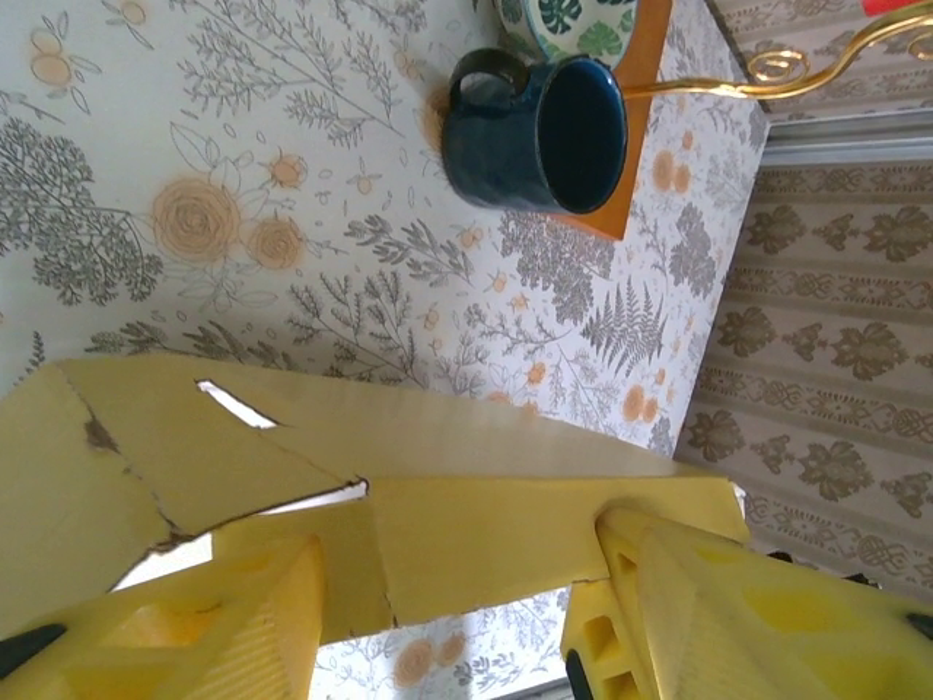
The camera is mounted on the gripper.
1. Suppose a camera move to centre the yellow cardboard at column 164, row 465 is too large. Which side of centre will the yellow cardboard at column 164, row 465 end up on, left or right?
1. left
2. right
2. right
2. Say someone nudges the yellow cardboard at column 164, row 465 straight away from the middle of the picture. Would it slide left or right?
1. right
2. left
2. left
